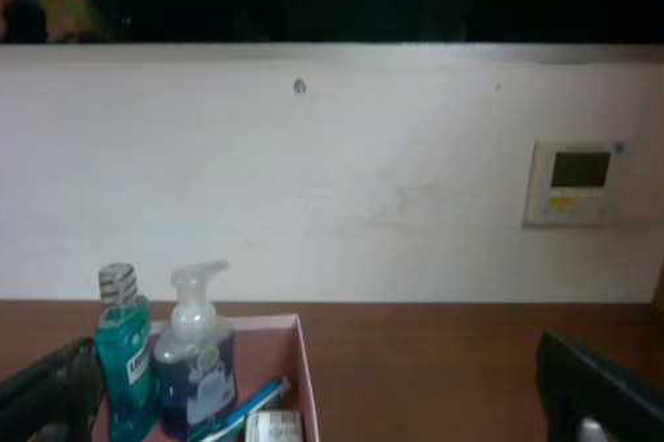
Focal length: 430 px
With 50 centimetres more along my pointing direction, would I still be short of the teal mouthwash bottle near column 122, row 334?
Nope
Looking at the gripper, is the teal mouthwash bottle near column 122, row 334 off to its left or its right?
left
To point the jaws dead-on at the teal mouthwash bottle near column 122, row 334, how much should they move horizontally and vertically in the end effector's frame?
Left by 16.7 centimetres, down by 19.4 centimetres
